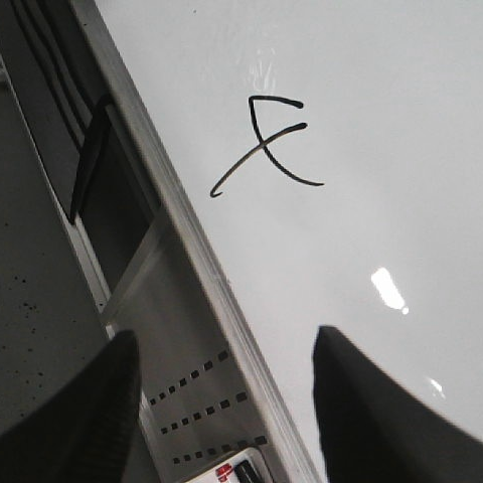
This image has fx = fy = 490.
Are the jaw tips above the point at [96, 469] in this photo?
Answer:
yes
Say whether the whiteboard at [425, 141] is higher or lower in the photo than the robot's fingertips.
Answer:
higher
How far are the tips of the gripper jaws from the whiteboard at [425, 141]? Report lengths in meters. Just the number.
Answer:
0.232
